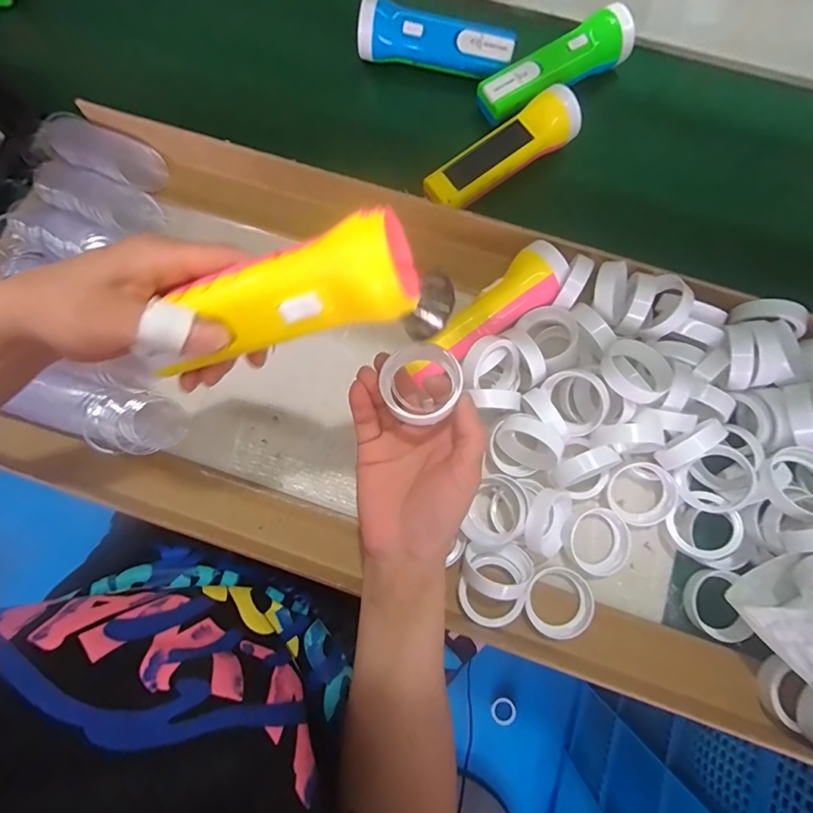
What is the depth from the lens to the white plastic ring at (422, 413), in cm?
29.2
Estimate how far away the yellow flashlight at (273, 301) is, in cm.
22.6
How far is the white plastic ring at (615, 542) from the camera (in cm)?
37.3
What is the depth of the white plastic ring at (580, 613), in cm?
35.9
